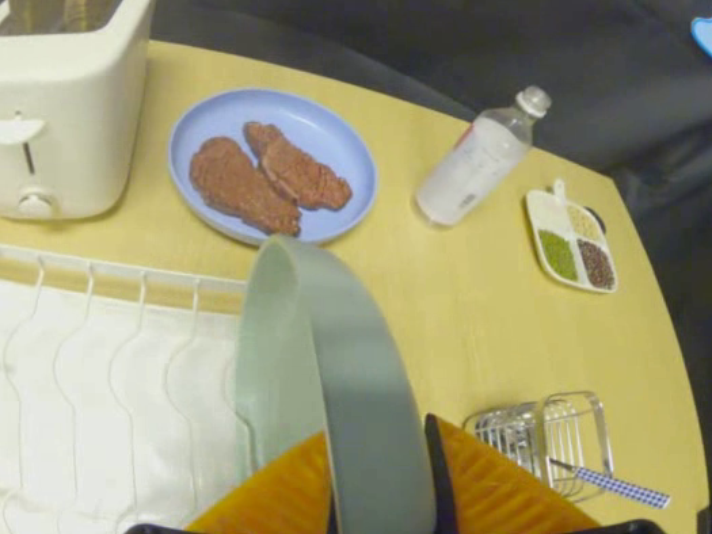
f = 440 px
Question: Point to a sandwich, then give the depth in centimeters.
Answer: I can't answer that: there isn't a sandwich in the photo.

